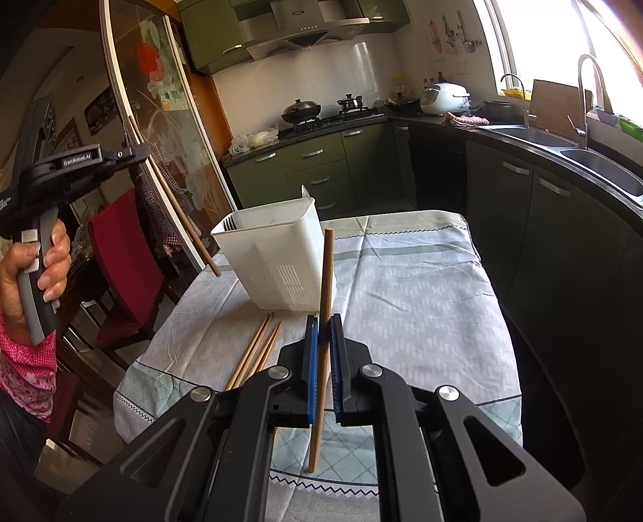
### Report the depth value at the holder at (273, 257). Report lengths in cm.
31.1cm

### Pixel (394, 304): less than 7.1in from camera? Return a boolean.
false

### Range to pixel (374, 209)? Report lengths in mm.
1989mm

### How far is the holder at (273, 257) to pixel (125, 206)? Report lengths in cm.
109.9cm

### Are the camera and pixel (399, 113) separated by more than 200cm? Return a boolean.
false

